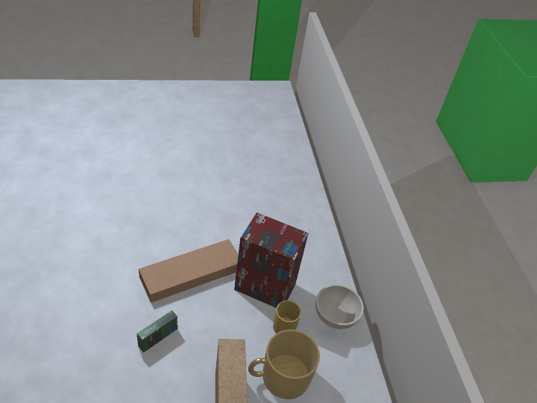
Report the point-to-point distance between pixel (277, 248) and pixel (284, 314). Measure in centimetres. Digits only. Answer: 17
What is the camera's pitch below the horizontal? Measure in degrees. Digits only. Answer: 46
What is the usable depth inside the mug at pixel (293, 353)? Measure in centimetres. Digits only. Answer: 9
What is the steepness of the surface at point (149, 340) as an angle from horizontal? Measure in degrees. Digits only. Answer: 89
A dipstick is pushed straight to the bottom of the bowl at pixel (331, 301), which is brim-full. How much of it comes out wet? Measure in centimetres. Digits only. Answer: 4
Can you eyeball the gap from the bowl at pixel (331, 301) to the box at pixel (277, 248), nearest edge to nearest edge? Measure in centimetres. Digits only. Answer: 6
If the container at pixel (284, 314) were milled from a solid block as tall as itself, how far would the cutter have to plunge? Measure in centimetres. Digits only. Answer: 6
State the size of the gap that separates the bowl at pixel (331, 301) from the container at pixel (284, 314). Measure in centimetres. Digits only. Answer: 4
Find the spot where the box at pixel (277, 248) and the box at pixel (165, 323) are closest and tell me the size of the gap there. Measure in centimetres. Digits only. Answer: 15
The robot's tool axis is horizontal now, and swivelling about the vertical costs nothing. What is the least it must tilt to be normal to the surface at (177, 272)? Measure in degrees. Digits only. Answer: 90
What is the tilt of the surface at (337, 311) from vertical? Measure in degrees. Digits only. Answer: 90
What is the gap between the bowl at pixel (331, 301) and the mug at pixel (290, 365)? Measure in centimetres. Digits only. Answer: 8
